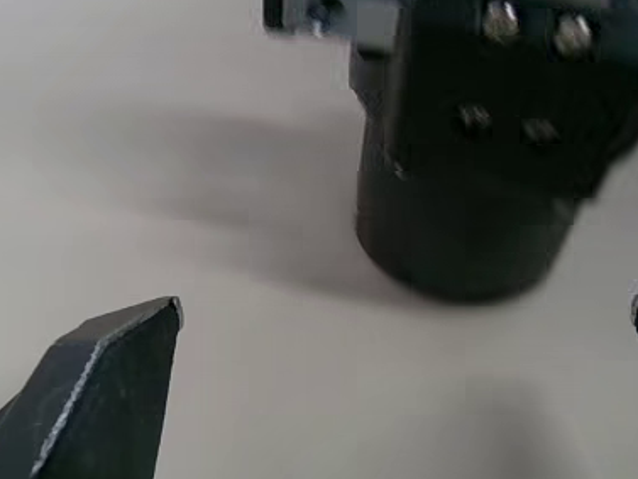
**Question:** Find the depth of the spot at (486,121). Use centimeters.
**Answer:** 9.6 cm

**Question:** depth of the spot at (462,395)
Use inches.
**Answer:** 4.9 in

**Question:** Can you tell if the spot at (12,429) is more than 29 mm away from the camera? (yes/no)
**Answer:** yes

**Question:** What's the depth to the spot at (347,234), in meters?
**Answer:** 0.153 m

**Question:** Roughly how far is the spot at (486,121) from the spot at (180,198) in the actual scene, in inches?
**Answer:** 3.3 in

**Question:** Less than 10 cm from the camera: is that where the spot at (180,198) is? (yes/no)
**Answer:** no

